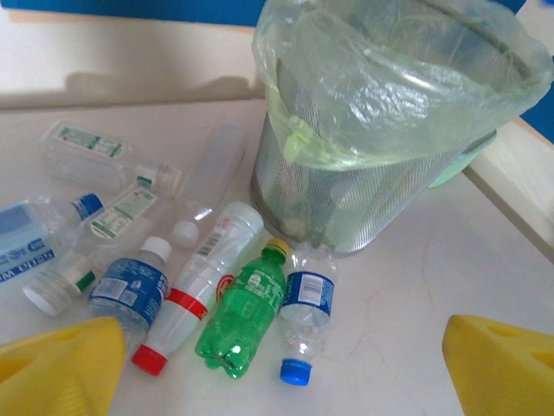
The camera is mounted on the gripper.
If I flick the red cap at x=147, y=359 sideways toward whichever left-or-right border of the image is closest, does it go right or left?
left

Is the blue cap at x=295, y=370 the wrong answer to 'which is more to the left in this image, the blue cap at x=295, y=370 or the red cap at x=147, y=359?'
yes

